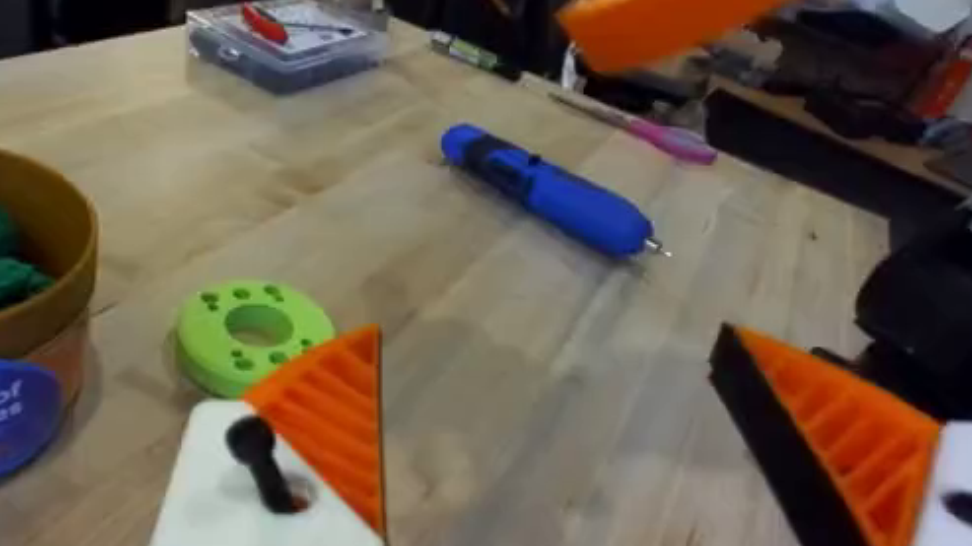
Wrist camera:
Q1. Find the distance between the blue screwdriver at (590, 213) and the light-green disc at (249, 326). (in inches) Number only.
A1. 12.2

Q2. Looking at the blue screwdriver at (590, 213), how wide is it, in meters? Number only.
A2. 0.044

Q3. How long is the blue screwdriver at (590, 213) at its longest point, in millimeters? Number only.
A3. 224

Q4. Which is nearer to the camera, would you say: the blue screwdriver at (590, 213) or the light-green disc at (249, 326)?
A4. light-green disc

